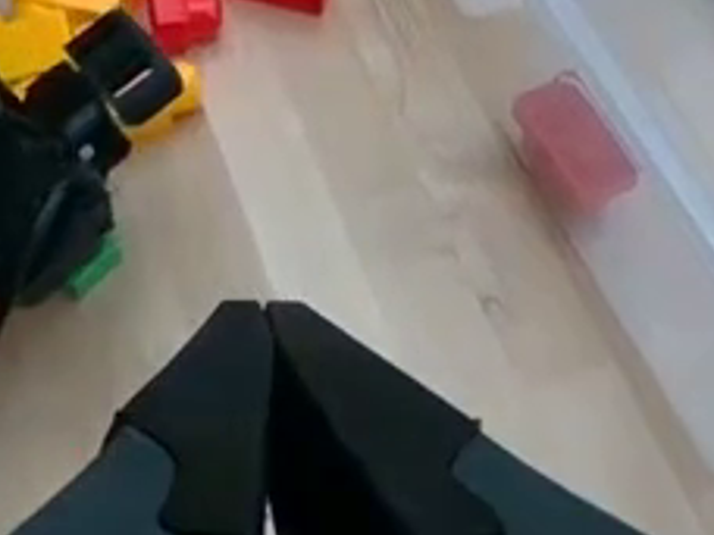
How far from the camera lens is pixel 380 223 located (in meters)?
0.53

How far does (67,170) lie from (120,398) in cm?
14.6

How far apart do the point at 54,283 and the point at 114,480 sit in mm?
346

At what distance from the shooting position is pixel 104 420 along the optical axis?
1.582 feet

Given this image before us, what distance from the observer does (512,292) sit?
52.6cm

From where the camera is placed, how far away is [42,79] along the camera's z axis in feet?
1.38

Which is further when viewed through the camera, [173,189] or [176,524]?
[173,189]

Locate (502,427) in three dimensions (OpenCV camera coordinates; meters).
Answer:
(0.064, 0.073, 0.500)

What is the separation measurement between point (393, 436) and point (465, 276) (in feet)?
1.49

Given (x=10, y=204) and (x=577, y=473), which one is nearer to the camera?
(x=10, y=204)

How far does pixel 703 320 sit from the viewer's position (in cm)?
44.6

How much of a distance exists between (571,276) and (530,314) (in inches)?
1.19

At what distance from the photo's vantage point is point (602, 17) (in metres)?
0.59

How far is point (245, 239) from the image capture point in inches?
20.65

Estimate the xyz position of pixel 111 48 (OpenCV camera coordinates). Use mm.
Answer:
(-108, -96, 426)

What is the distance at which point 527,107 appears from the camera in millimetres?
541

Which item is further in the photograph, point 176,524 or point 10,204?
point 10,204

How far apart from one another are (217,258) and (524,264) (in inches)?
6.07

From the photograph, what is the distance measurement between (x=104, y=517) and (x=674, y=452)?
474mm

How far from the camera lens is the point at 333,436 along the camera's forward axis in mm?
78

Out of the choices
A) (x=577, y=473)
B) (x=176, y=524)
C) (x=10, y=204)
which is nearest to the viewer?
(x=176, y=524)

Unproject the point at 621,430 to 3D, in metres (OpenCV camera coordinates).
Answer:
(0.118, 0.073, 0.505)

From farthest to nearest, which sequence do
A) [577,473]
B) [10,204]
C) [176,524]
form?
[577,473], [10,204], [176,524]
